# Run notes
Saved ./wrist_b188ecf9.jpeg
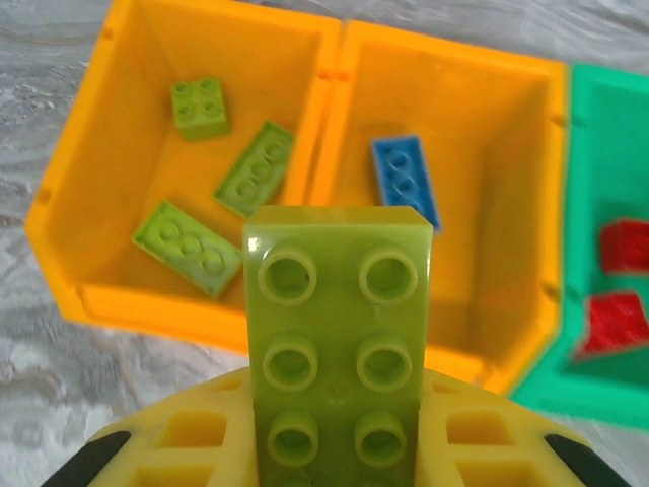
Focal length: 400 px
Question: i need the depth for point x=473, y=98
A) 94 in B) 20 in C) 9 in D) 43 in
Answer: C)

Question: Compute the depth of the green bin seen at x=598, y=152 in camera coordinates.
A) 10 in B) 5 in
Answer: A)

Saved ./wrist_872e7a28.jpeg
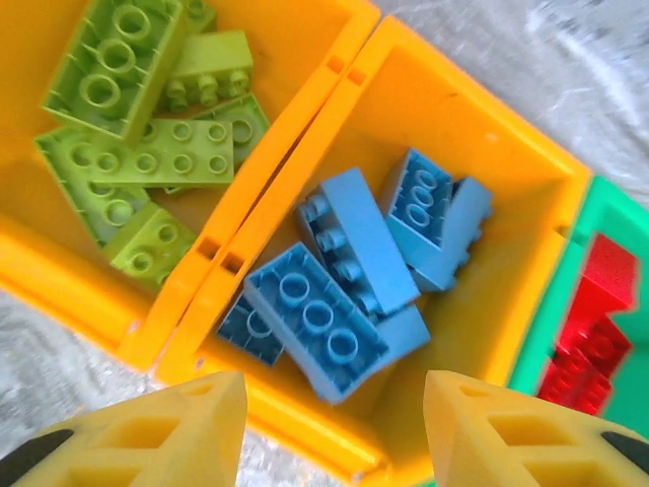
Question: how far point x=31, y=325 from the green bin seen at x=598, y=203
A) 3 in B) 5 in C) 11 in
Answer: C)

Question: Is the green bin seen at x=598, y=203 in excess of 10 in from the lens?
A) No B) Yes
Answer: A)

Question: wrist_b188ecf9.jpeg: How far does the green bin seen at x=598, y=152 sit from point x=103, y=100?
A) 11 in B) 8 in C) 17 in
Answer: A)

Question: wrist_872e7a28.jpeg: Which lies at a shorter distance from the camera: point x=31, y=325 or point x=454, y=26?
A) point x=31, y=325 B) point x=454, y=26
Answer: A)

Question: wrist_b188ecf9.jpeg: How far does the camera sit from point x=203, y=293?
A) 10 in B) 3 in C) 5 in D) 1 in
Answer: A)

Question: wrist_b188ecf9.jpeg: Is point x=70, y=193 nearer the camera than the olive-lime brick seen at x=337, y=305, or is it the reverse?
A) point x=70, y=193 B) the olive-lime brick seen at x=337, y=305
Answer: B)

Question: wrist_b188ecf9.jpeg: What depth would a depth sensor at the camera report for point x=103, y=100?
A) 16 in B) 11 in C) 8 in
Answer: C)

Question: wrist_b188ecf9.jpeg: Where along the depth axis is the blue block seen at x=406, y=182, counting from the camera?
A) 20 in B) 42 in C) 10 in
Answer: C)

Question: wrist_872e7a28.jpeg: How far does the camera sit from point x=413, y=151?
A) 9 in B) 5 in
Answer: A)

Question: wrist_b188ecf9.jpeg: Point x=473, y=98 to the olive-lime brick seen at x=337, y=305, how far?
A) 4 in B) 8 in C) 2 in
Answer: B)

